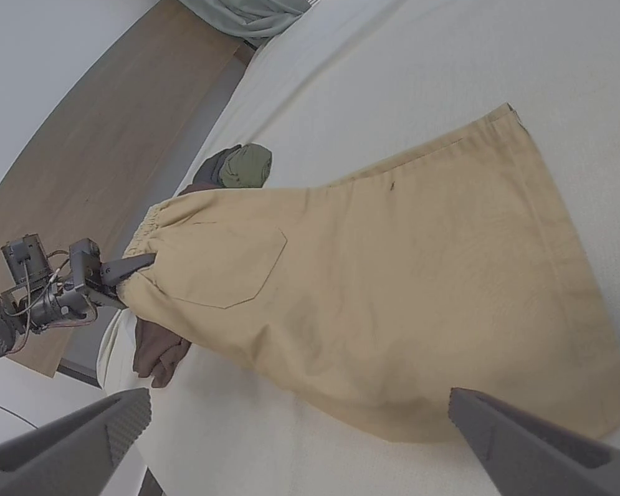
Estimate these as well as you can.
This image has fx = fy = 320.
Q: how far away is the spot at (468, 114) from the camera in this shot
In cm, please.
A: 28.2
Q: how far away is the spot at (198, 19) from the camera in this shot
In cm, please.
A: 111.4
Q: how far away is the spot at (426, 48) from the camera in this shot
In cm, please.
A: 38.4
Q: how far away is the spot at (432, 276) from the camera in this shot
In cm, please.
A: 23.9
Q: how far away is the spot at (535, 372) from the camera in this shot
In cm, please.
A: 15.9
